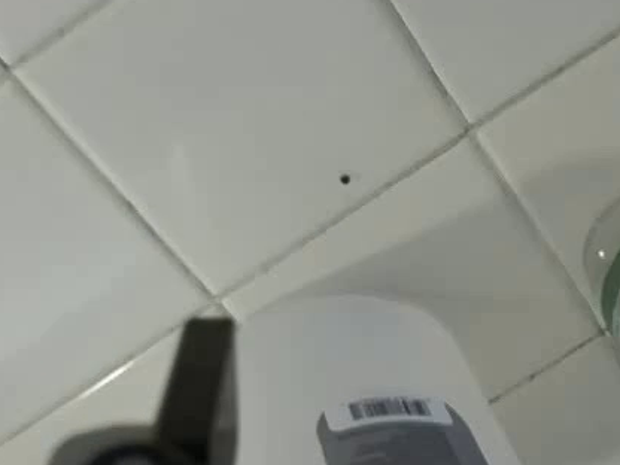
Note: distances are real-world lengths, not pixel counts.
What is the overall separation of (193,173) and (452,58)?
0.321 ft

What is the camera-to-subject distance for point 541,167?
0.40 meters

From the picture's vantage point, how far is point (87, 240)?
0.39 m

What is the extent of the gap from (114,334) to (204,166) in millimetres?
76

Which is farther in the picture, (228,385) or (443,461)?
(443,461)

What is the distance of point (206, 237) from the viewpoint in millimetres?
393

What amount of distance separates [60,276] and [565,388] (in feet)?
0.69

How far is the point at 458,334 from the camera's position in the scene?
430 mm

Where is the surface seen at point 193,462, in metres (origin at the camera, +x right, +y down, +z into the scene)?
(-0.013, 0.026, 0.124)

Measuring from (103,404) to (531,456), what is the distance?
18.3 cm

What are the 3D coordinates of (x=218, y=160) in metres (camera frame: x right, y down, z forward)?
(-0.032, -0.025, 0.379)

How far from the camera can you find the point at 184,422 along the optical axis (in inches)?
5.01

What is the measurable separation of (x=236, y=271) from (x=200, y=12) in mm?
99

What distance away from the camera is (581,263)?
0.42 meters

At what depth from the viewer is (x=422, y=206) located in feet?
1.31

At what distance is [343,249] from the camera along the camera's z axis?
0.40m

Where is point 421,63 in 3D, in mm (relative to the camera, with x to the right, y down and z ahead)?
(38, -58, 372)

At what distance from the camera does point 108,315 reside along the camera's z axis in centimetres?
40.1

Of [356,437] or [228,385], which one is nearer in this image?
[228,385]
